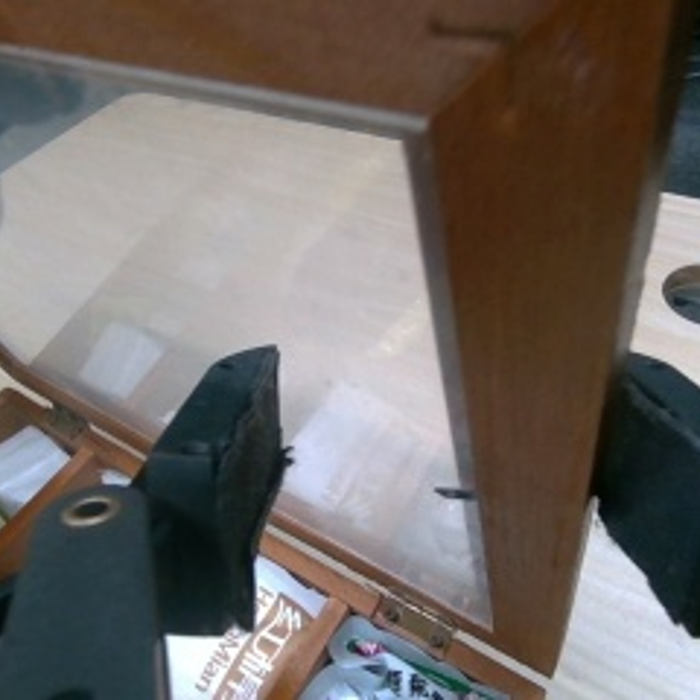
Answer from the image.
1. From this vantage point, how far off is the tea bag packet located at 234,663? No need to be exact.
Its depth is about 205 millimetres.
